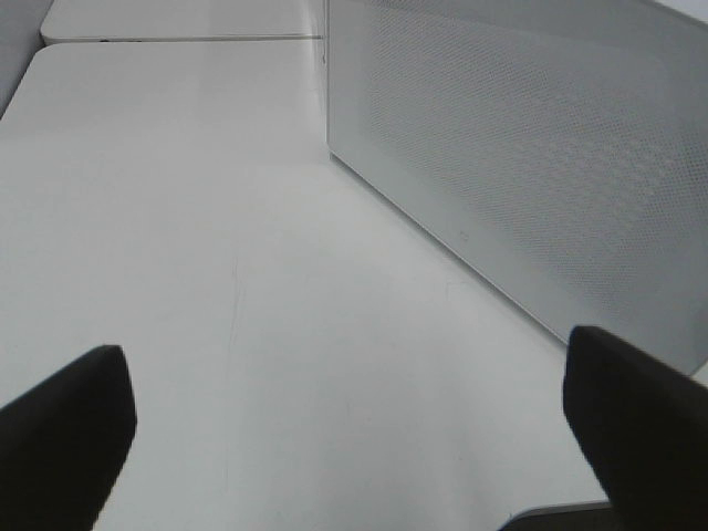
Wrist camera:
the point at (438, 125) distance from viewpoint	40.3 centimeters.
depth of the point at (83, 297)	43.1 centimeters.
sensor-to-point at (375, 73) distance	43.4 centimeters.
camera depth of the point at (528, 240)	38.7 centimeters.
the point at (320, 226) depth estimate	48.8 centimeters.
viewer distance to the point at (431, 263)	46.2 centimeters.
the point at (468, 389) distance from lens	38.7 centimeters.
